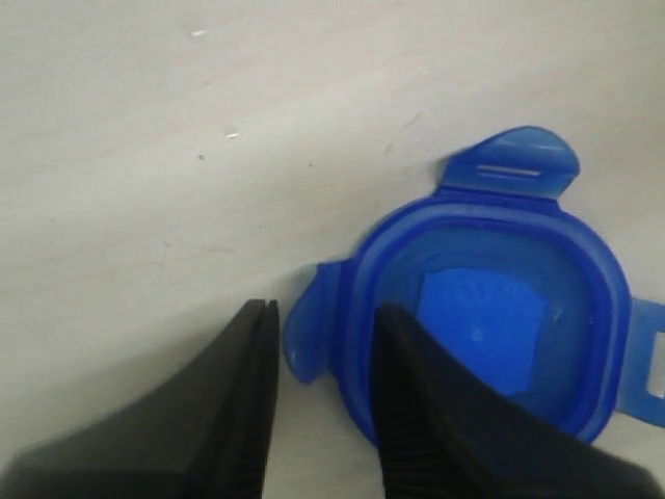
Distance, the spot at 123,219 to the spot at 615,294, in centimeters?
About 13.9 cm.
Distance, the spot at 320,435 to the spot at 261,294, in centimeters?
About 4.6 cm.
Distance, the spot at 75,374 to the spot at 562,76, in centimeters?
About 16.5 cm.
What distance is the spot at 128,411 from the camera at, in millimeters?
About 69 mm.
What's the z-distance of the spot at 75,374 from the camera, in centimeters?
About 15.3 cm.
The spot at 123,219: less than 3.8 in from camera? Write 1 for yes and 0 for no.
0
